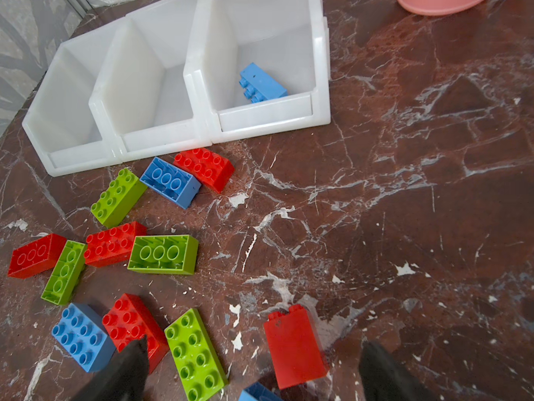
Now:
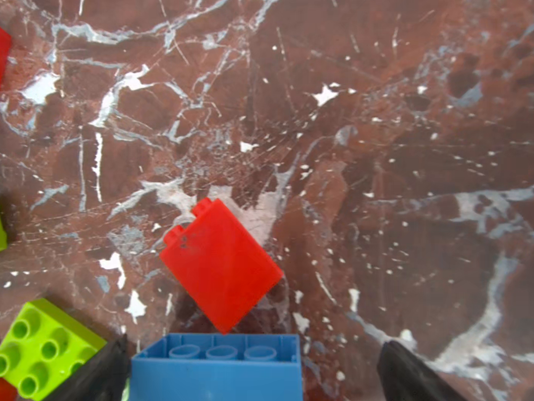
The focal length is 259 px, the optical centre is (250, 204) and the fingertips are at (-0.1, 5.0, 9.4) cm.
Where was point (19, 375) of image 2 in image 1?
[174, 344]
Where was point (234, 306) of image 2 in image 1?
[291, 378]
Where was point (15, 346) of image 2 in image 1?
[178, 327]
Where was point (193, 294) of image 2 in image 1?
[272, 357]
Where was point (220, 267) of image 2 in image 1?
[292, 350]
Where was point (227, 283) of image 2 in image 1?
[292, 362]
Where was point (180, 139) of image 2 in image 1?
[297, 256]
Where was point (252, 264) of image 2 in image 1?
[311, 358]
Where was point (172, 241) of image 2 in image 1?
[272, 319]
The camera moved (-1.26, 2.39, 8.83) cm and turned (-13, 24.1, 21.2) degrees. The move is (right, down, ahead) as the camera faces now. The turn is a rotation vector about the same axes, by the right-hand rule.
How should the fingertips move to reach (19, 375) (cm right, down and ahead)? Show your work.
Match in image 1: (174, 344)
Lens distortion: small
With the camera's turn undone = (174, 344) rotated by (13, -24.1, -21.2) degrees = (106, 333)
Shift in x = 106 - 19 = 87 px
Pixels from centre = 106 - 250 = -144 px
Depth = (focal length * move right - pixels from centre * move ahead) / shift = (259 * (-1.26) - (-144) * 8.83) / 87 = (-326.34 - (-1271.52)) / 87 = 945.18 / 87 = 10.9 cm
Right of the camera: about -9.8 cm
Down from the camera: about 6.8 cm
From the fingertips = (right, down, depth) - fingertips = (-9.8, 6.8, 10.9) - (-0.1, 5.0, 9.4) = (-9.7, 1.8, 1.5) cm
Would closing now pinch that exact spot? no
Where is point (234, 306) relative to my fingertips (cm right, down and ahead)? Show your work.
Match in image 1: (291, 378)
Lens distortion: small, but non-square pixels can throw off triangulation
Depth: about 9.9 cm
Right of the camera: about -0.6 cm
Down from the camera: about 3.6 cm
From the fingertips = (right, down, depth) - fingertips = (-0.6, 3.6, 9.9) - (-0.1, 5.0, 9.4) = (-0.5, -1.4, 0.5) cm
Would closing now pinch that exact spot? maybe
